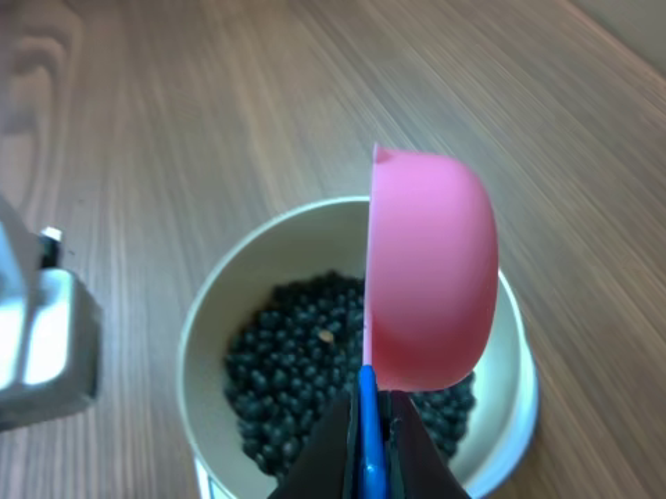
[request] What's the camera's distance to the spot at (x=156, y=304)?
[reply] 0.38 m
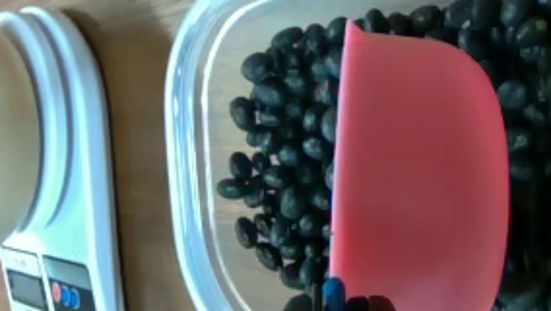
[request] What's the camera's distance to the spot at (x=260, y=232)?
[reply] 0.21 m
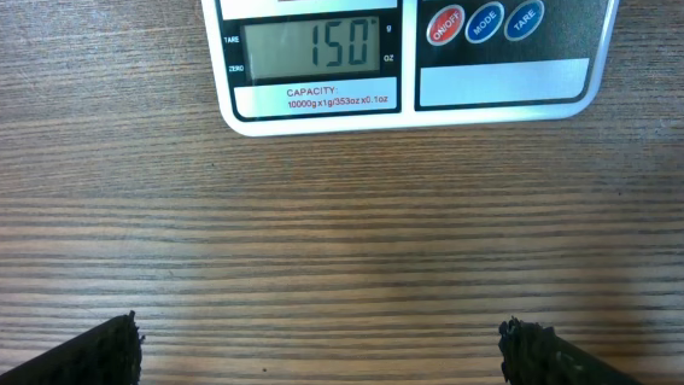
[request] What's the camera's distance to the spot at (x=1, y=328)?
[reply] 0.21 m
